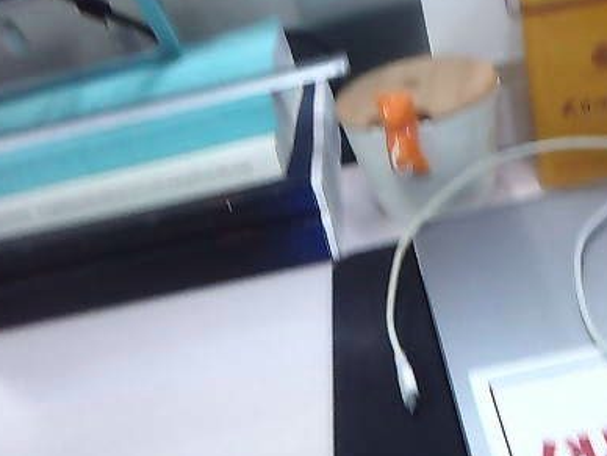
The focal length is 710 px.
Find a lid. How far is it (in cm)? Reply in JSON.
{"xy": [441, 85], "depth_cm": 44.0}
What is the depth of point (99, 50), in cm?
61.5
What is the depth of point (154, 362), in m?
0.405
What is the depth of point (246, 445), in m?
0.333
